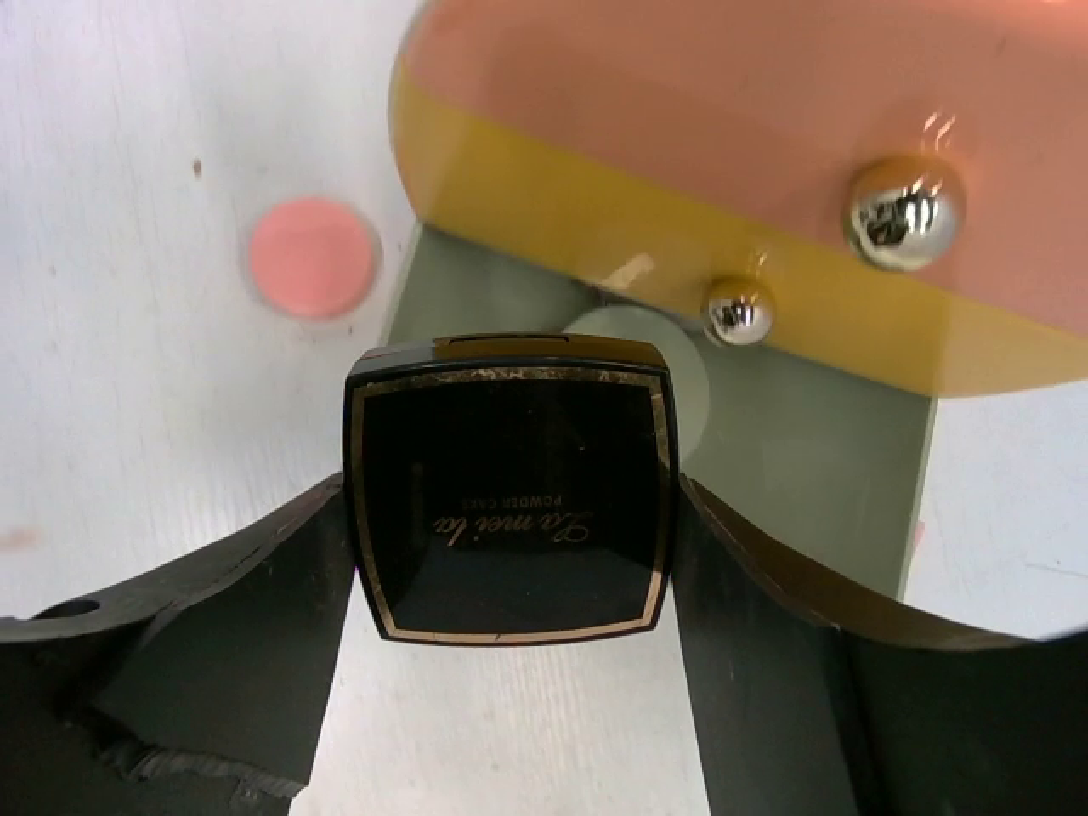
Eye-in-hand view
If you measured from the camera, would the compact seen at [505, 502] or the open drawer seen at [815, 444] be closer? the compact
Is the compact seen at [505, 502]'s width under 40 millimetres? no
